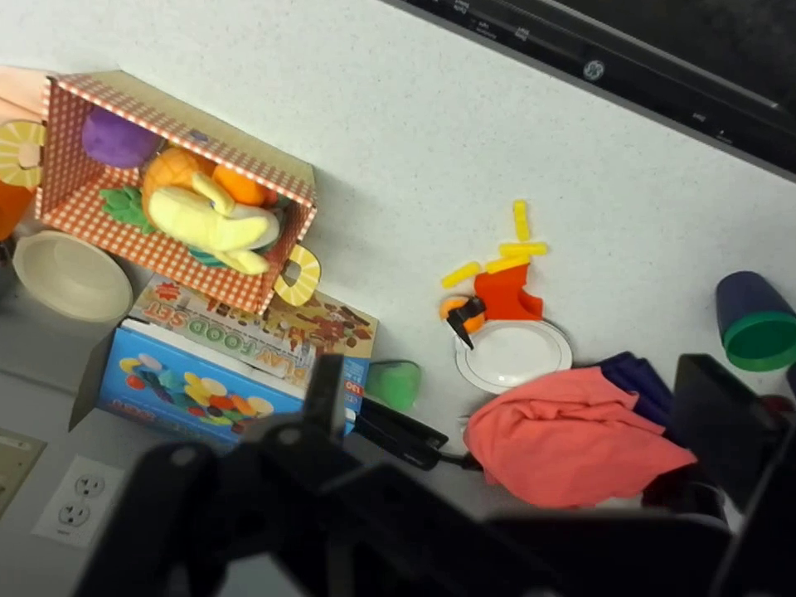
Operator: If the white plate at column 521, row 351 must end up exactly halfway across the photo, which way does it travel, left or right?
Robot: left
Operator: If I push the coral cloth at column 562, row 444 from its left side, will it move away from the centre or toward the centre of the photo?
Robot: away from the centre
